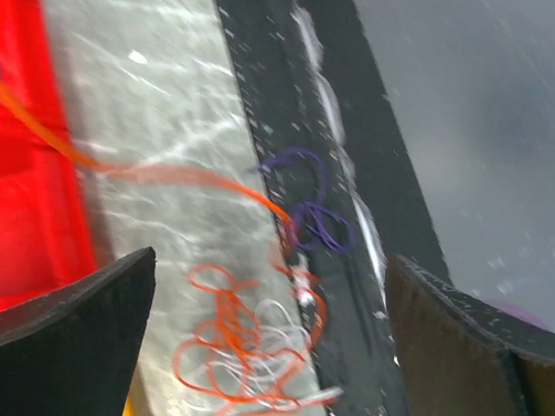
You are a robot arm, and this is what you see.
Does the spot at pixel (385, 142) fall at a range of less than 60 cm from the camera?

yes

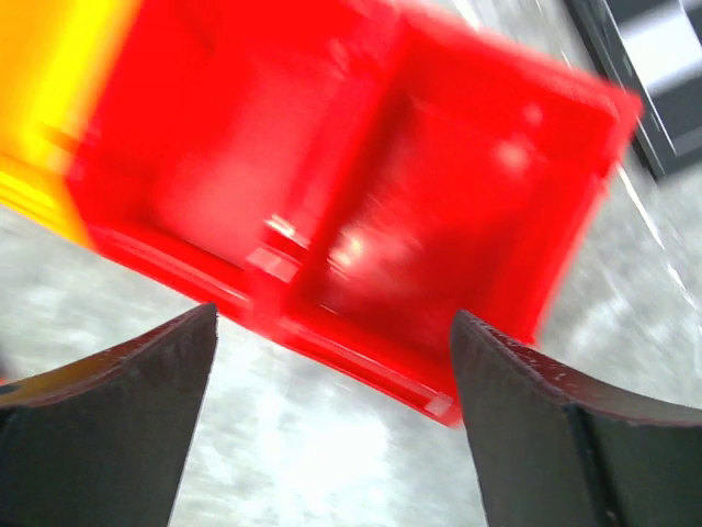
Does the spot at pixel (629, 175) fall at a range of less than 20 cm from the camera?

no

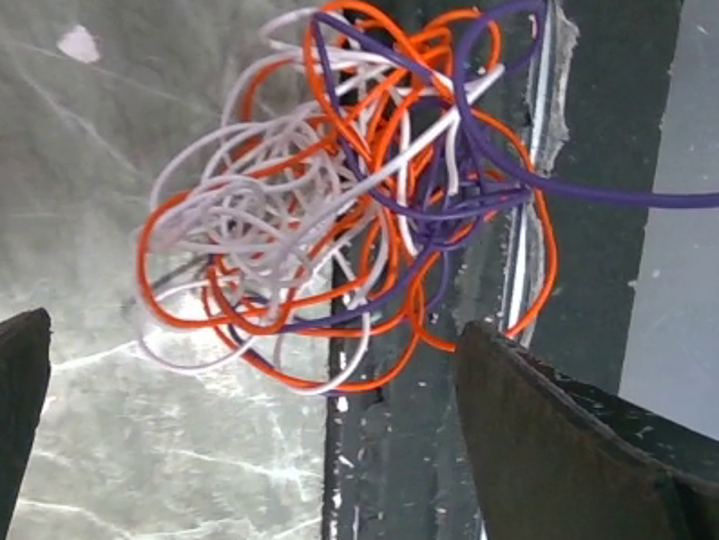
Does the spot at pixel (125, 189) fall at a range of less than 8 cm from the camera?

no

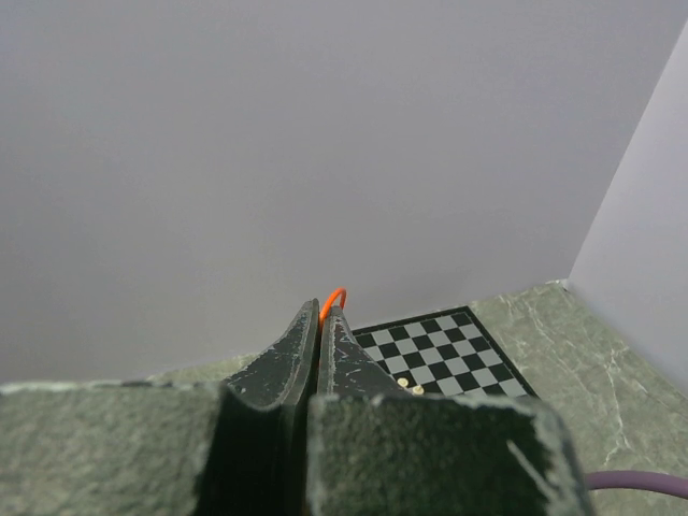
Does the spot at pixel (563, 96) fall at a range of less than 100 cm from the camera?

yes

